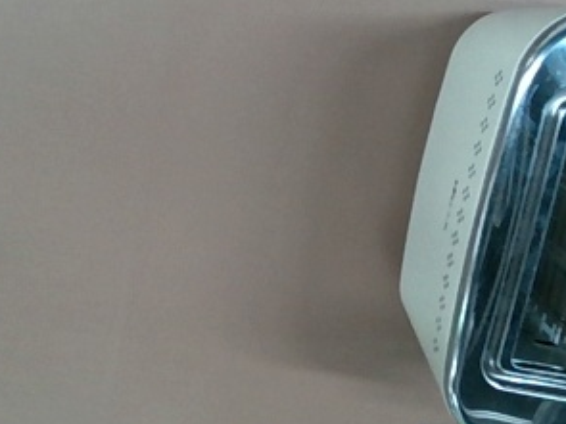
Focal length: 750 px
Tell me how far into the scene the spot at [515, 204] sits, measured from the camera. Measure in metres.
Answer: About 0.386 m
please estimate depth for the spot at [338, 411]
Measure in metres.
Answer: About 0.612 m
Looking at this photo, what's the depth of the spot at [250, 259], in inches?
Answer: About 22.8 in
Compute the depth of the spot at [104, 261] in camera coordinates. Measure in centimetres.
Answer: About 57.9 cm
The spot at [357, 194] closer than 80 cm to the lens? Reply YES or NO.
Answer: YES
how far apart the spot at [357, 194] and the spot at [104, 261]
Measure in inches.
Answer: About 8.0 in
